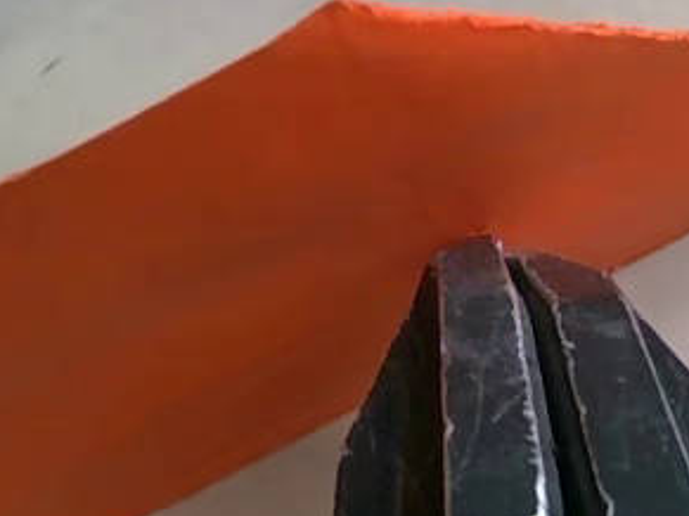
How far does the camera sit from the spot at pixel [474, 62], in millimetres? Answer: The distance from the camera to the spot at pixel [474, 62] is 78 mm.
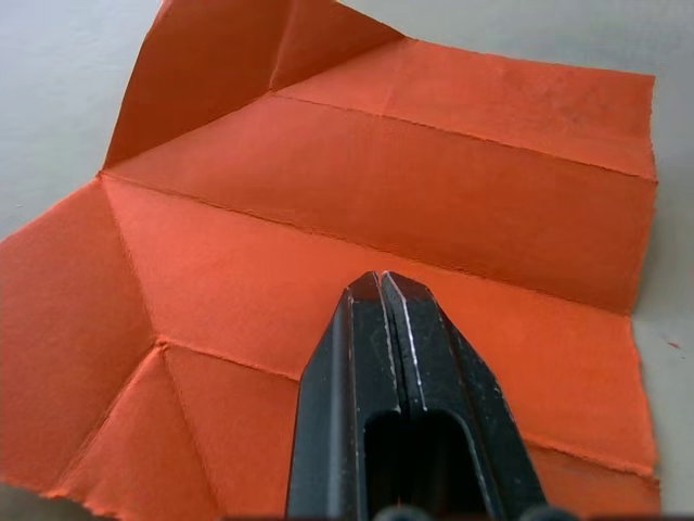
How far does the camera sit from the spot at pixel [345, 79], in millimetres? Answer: The distance from the camera to the spot at pixel [345, 79] is 134 mm.
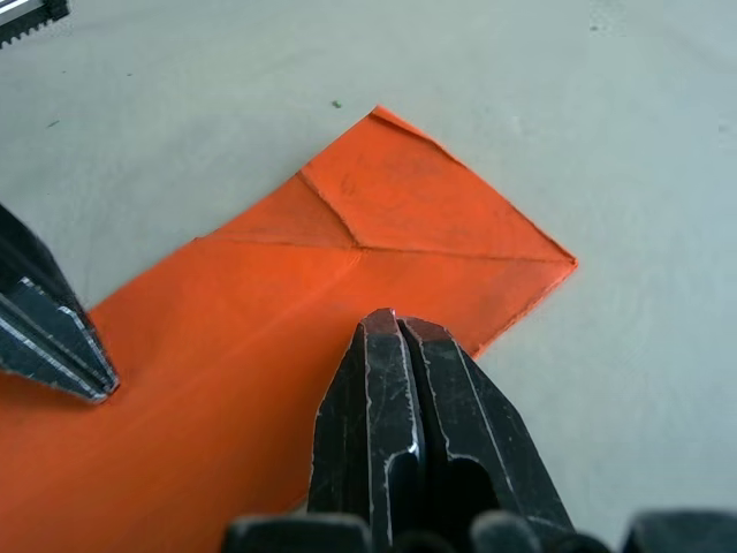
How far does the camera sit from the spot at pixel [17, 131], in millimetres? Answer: The distance from the camera to the spot at pixel [17, 131] is 160 mm.
